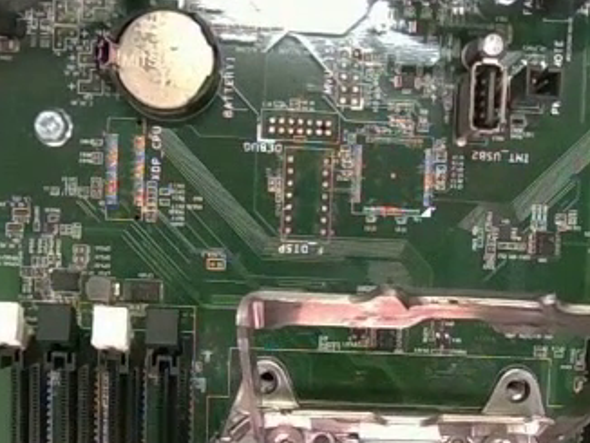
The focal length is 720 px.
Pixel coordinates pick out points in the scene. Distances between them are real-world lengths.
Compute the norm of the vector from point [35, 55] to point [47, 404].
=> 74 mm
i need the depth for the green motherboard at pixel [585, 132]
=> 158 mm
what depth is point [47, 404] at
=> 154 mm
